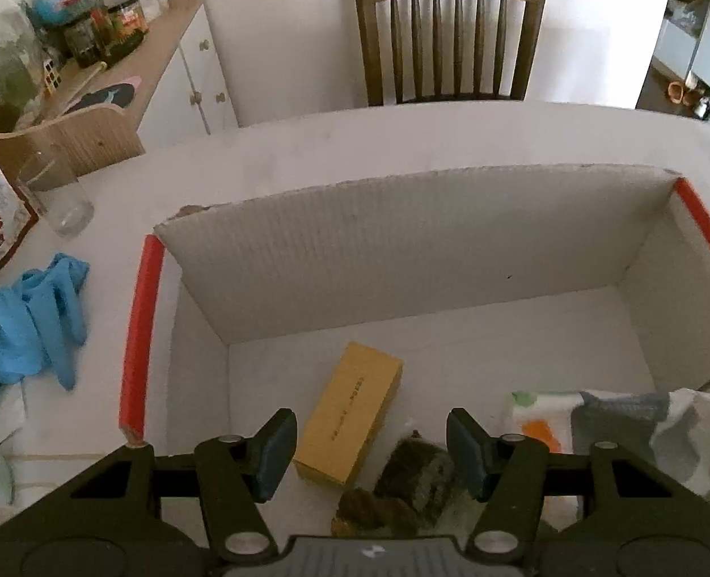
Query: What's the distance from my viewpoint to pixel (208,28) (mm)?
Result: Pixel (208,28) sits about 775 millimetres away.
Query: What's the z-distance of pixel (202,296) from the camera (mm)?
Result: Estimated at 216 millimetres.
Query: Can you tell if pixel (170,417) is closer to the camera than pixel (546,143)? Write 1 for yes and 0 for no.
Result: 1
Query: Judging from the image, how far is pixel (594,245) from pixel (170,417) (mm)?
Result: Estimated: 237 millimetres.
